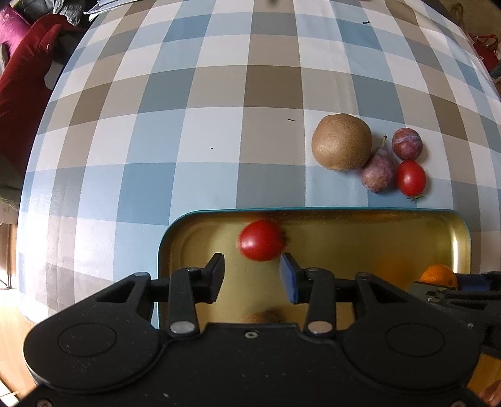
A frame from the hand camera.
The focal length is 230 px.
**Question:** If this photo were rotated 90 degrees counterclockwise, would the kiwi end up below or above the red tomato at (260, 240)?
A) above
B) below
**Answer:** A) above

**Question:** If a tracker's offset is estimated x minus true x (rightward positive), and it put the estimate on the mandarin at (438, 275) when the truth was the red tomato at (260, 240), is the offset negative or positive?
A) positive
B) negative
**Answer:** A) positive

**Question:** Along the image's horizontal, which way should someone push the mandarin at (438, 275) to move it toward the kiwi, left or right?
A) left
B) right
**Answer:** A) left

